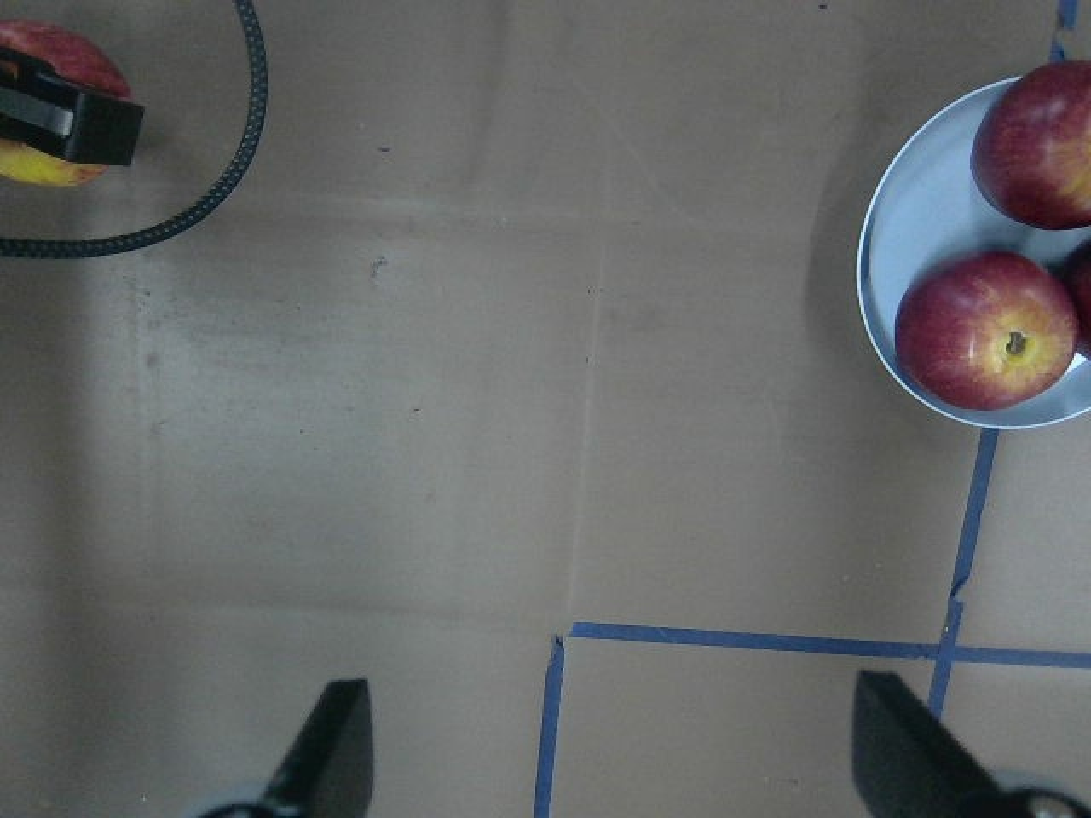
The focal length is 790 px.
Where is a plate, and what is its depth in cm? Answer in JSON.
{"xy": [929, 213], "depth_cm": 42.2}
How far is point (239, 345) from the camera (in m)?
0.44
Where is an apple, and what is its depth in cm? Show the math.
Pixel: (986, 324)
Edge pixels: (987, 251), (987, 409)
Span in the image = 409 - 251 = 158 px
True span: about 7.7 cm
Distance = focal length * true span / span in the image = 790 * 7.7 / 158 = 38.5 cm
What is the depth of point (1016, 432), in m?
0.45
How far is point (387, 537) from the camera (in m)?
0.46
